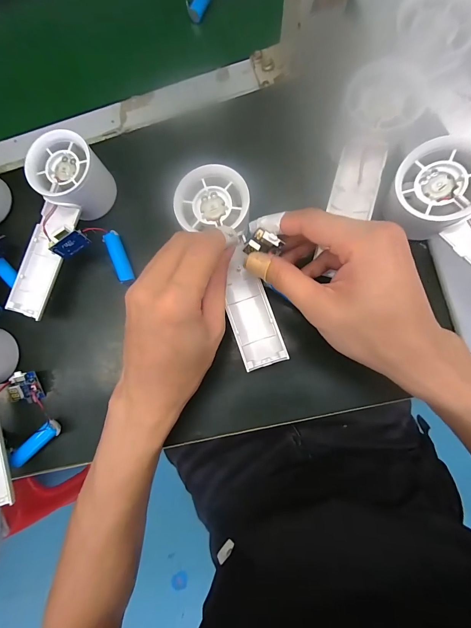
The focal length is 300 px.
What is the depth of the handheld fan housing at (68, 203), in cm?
28.1
